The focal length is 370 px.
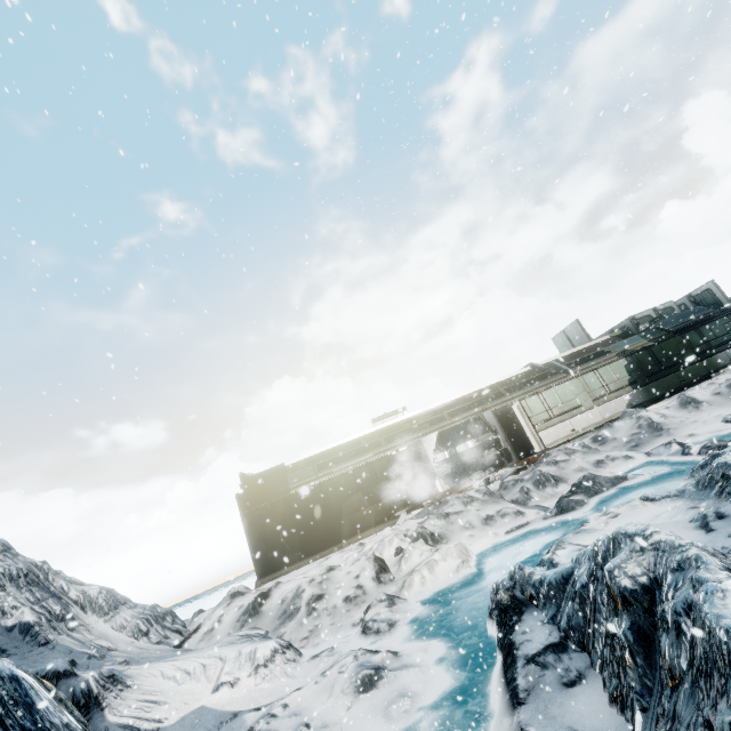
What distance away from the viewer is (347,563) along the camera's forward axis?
12.1 m

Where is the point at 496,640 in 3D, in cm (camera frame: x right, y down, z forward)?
(203, 426, 567)

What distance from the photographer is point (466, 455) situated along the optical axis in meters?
25.9

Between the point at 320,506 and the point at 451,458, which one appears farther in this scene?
the point at 451,458

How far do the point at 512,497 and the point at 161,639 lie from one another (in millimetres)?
11644

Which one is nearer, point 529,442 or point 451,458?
point 529,442

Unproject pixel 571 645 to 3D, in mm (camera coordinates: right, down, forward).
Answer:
(2422, 3294, 4293)

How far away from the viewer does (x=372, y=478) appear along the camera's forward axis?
16812mm

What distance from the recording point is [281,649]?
7781mm

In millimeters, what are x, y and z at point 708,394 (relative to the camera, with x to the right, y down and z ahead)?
(14145, 1200, 15062)

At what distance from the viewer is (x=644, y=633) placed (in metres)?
3.34

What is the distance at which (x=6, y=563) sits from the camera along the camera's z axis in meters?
10.0

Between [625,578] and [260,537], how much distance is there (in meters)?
14.8

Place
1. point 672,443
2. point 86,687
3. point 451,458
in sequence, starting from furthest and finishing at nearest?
point 451,458 → point 672,443 → point 86,687

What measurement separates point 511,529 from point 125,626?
11.2 meters

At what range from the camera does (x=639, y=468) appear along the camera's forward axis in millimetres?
12008

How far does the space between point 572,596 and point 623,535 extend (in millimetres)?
1160

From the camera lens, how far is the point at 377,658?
6.02 metres

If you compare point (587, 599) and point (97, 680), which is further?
point (97, 680)

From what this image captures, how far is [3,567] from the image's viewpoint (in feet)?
31.9

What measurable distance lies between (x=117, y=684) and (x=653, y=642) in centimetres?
917

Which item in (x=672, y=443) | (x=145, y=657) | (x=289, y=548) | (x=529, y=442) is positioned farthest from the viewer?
(x=529, y=442)

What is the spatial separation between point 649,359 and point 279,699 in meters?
22.8
